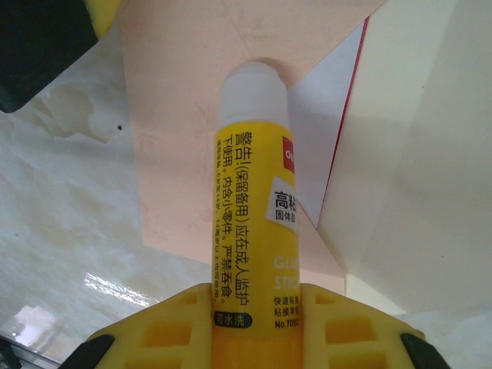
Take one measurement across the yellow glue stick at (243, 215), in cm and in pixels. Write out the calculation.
Physical size ≈ 2.2 cm
Opposite edges: (214, 216), (297, 215)
Apparent size = √((297 - 214)² + (216 - 215)²) = 83 px
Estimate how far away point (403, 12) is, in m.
0.086
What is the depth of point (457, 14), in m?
0.083
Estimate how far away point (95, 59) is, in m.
0.127
